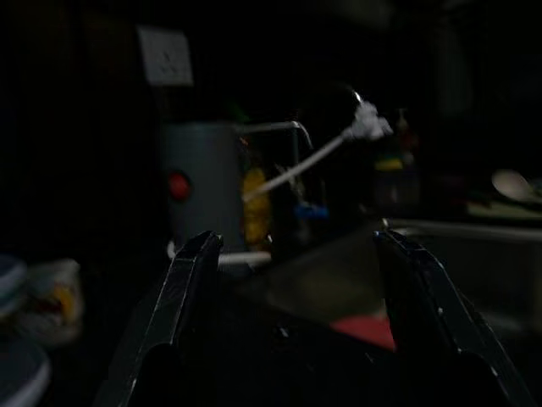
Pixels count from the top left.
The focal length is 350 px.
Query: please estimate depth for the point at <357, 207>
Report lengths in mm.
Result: 903mm
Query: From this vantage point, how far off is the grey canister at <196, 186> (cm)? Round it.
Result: 48cm
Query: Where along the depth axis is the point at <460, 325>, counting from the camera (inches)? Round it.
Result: 3in
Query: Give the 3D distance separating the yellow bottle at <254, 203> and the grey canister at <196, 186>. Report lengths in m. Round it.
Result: 0.17m
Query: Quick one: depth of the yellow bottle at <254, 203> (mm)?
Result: 634mm
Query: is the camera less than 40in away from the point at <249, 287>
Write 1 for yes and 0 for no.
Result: 1
